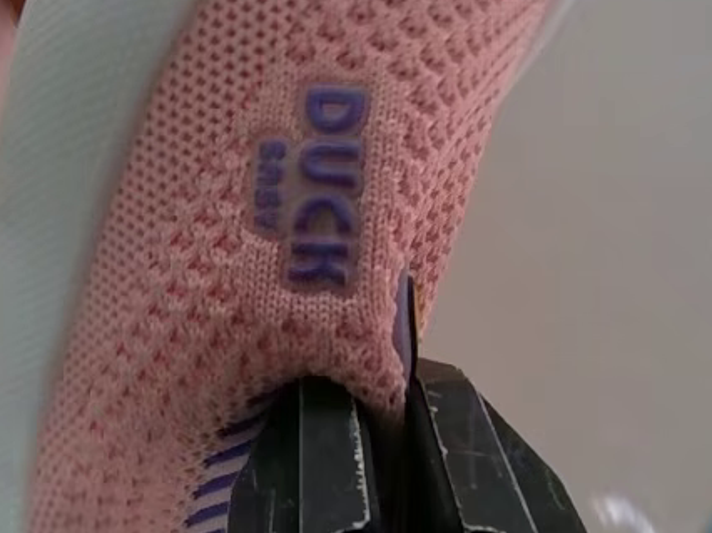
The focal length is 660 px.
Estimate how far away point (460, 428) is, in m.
0.072
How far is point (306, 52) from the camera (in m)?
0.073
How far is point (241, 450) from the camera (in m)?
0.089
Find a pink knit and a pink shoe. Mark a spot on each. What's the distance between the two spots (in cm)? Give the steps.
Pink knit: at (191, 324), depth ≈ 7.8 cm
Pink shoe: at (243, 139), depth ≈ 7.5 cm
Gap in the image plane ≈ 2.2 cm
Depth gap = 7.8 - 7.5 = 0.3 cm
Total distance = √(gap in the image plane² + depth gap²) = √(2.2² + 0.3²) = 2.2 cm
